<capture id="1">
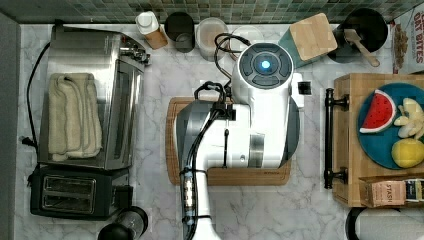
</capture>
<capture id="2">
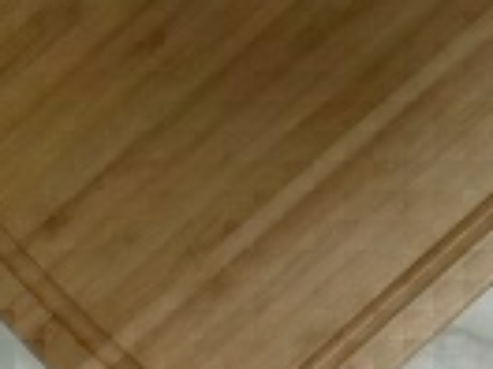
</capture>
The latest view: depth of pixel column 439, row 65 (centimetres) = 43
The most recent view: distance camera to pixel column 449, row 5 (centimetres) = 43
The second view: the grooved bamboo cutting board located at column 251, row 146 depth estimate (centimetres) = 43
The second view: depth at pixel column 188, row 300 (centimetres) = 43
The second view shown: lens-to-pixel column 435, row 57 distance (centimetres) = 43
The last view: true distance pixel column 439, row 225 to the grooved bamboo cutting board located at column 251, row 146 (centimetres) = 7
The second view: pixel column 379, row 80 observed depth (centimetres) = 43
